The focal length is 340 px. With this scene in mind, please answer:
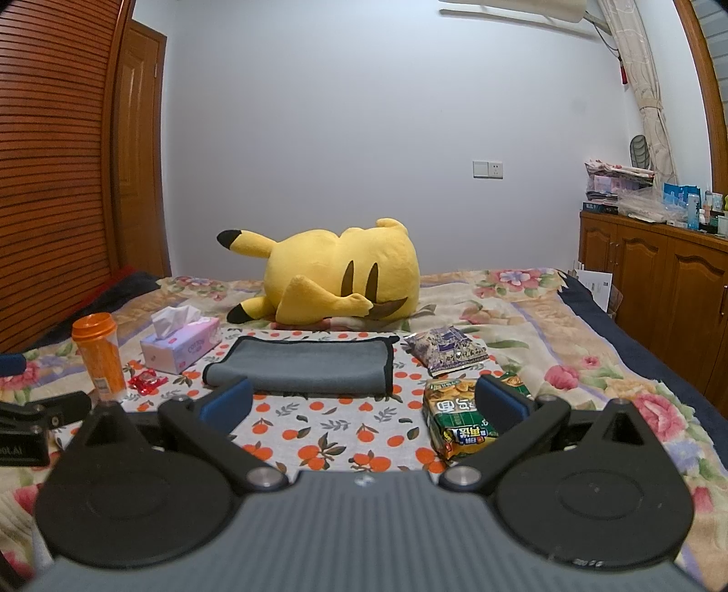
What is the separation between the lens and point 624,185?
130.9 cm

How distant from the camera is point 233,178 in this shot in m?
1.81

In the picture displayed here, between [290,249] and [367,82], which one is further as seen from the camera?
[367,82]

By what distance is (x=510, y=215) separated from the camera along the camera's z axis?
5.654 ft

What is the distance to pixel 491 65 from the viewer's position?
1.48 m

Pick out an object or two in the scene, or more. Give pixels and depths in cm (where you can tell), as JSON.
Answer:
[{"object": "floral bedspread", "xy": [523, 314], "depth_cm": 80.9}, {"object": "wooden door", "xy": [139, 150], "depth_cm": 155.5}, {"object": "red wrapper", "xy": [147, 381], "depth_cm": 47.5}, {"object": "towel", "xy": [300, 367], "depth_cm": 54.2}, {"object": "wooden cabinet", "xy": [655, 273]}, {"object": "tied patterned curtain", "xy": [646, 82]}]

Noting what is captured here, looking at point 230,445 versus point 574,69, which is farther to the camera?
point 574,69

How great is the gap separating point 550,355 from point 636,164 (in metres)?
1.78

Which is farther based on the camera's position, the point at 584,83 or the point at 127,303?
the point at 584,83

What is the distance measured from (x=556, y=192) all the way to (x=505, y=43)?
0.95 m

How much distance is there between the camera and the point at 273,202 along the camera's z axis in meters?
1.83

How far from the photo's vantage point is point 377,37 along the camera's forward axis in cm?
149.2

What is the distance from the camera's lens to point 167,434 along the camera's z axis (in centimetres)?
7.4

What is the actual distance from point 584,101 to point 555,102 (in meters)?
0.22

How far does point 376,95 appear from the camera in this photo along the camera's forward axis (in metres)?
1.61

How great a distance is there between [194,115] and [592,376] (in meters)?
2.32

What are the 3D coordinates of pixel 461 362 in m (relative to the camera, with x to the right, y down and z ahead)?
(0.162, 0.108, 0.549)

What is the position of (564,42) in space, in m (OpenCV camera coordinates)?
(1.224, -1.580, 1.339)
